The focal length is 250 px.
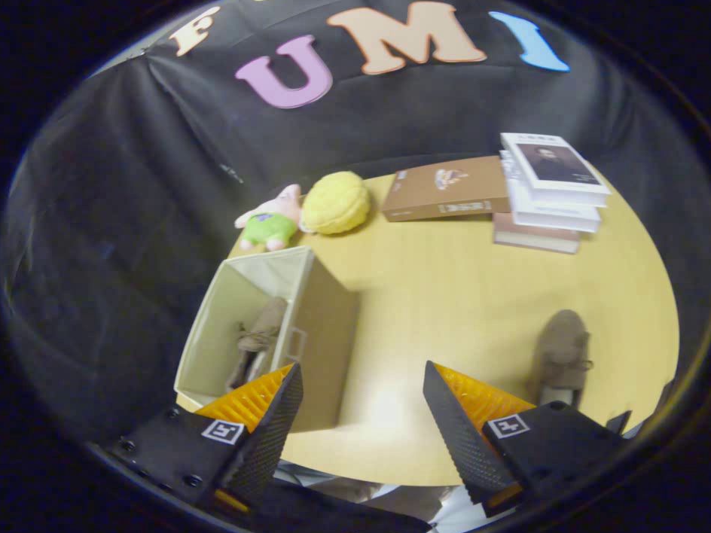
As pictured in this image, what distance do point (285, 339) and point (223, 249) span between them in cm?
90.0

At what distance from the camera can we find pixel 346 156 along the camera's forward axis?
33.60 inches

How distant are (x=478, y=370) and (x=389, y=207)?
1.331 ft

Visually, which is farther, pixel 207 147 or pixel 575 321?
pixel 207 147

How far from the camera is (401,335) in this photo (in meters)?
0.372

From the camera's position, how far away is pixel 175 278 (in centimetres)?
71.4

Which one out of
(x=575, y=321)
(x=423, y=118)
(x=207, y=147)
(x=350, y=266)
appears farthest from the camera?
(x=207, y=147)

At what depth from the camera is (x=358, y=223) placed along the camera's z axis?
0.561m

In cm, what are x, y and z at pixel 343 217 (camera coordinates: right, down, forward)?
(-2.5, -12.1, 52.0)

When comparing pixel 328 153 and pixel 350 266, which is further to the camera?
pixel 328 153

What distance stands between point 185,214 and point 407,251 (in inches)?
33.59

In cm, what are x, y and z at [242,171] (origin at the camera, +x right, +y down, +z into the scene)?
(-50.5, -48.7, 94.4)

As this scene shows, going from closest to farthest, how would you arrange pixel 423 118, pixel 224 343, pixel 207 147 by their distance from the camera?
1. pixel 224 343
2. pixel 423 118
3. pixel 207 147

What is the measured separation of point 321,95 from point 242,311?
791 mm

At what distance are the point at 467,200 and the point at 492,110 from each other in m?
0.485

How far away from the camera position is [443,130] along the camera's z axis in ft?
2.174

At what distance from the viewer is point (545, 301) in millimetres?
301

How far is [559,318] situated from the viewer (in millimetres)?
234

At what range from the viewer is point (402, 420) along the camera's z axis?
0.283 m

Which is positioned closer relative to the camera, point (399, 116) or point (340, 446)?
point (340, 446)

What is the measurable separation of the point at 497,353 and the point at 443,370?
0.240 m

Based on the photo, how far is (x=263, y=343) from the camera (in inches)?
14.15

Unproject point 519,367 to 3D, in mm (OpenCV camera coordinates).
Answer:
(227, 160, 261)
